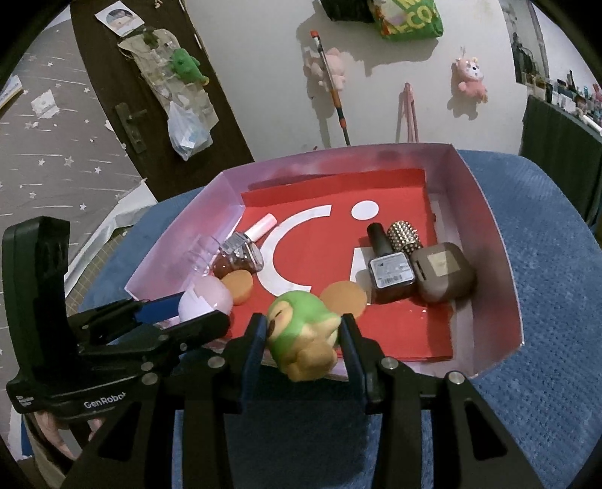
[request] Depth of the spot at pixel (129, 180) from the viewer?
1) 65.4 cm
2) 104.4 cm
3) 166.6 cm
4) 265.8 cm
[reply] 1)
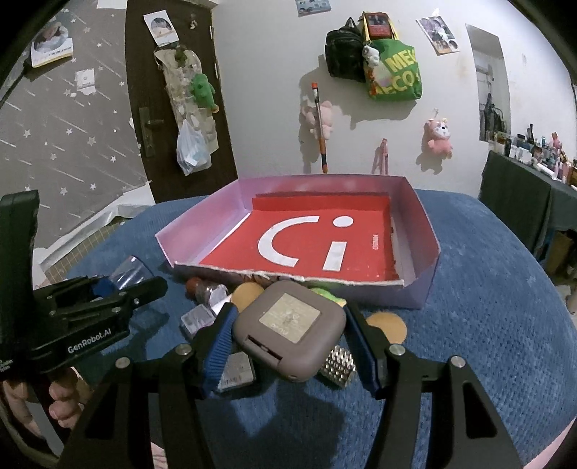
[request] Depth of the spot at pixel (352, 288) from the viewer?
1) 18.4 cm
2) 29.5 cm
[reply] 1)
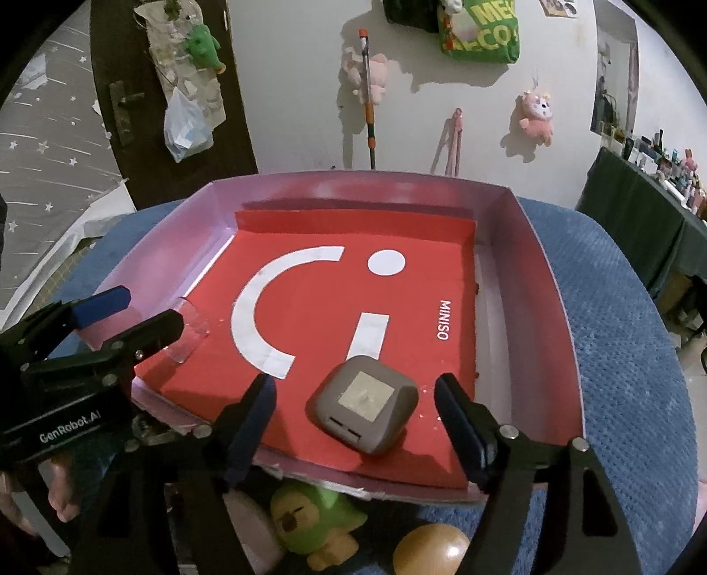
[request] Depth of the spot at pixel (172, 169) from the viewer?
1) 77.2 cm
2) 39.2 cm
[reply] 1)
